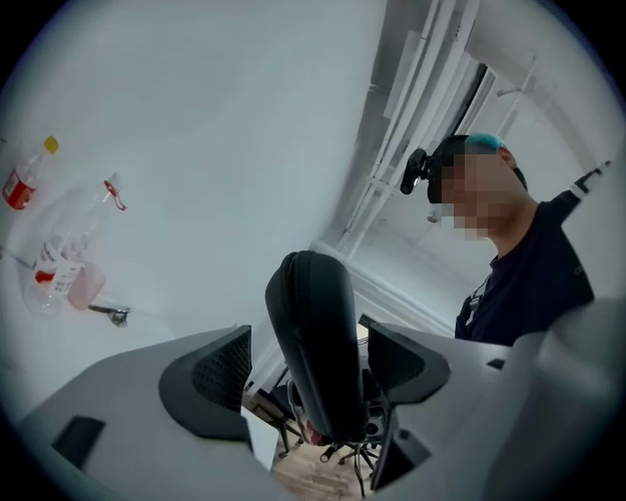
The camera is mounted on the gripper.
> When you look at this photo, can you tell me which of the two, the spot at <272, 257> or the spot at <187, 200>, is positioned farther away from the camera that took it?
the spot at <272, 257>
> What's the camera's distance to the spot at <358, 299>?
about 222.6 centimetres
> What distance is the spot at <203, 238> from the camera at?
about 48.0 centimetres
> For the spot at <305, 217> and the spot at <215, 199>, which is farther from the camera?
the spot at <305, 217>
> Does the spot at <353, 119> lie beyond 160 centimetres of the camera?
nope
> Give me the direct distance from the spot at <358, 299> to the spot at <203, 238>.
about 220.9 centimetres
